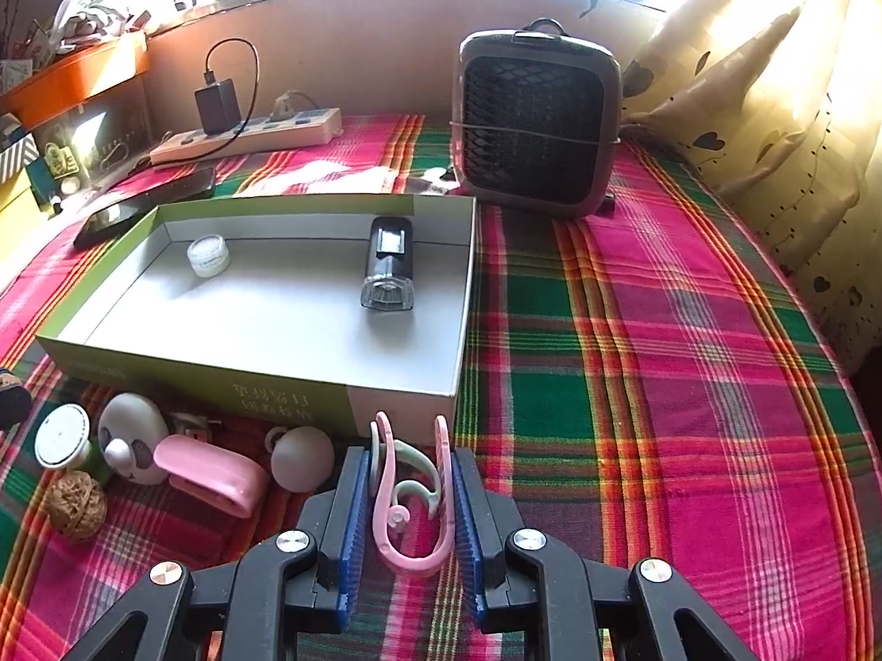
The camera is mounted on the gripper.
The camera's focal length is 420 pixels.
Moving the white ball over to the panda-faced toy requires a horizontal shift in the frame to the left.
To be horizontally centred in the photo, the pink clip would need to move right.
